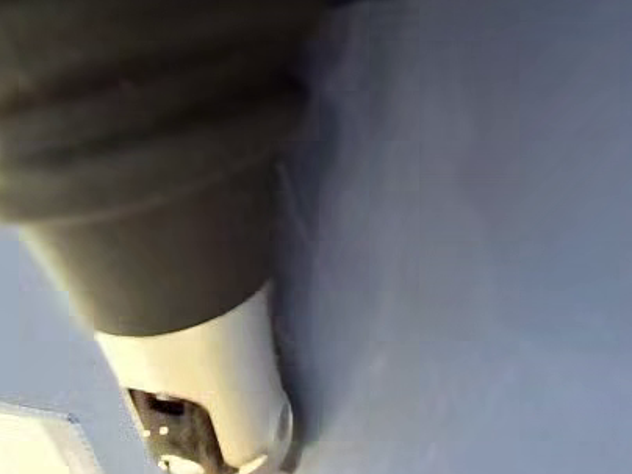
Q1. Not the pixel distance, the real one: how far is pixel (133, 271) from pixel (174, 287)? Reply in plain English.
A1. A straight line from pixel (133, 271) to pixel (174, 287) would be 0.8 cm long.

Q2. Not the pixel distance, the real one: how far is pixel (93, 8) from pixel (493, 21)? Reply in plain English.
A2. A straight line from pixel (93, 8) to pixel (493, 21) would be 5.9 cm long.

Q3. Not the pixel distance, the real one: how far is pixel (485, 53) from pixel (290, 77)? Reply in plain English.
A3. A straight line from pixel (485, 53) to pixel (290, 77) would be 3.3 cm long.

